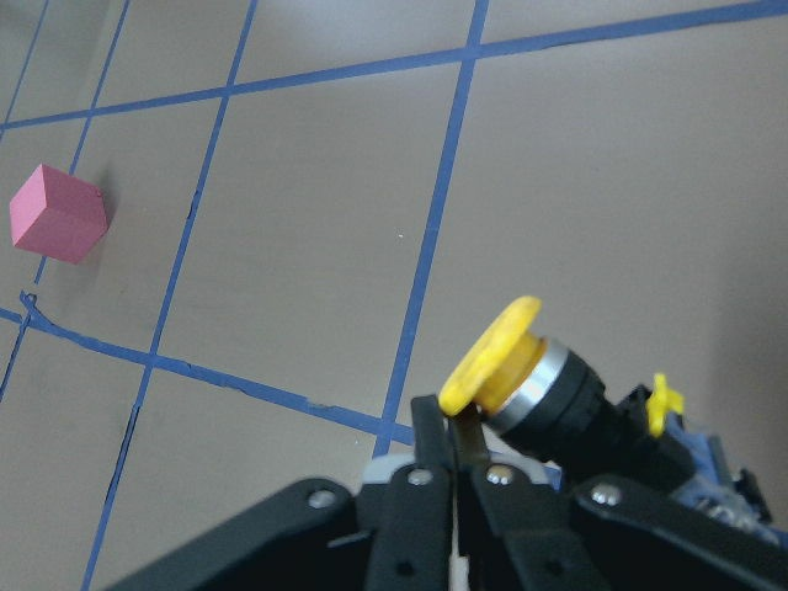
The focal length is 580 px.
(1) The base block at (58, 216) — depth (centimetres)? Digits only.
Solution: 52.1
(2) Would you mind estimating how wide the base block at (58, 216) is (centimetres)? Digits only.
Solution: 8.8
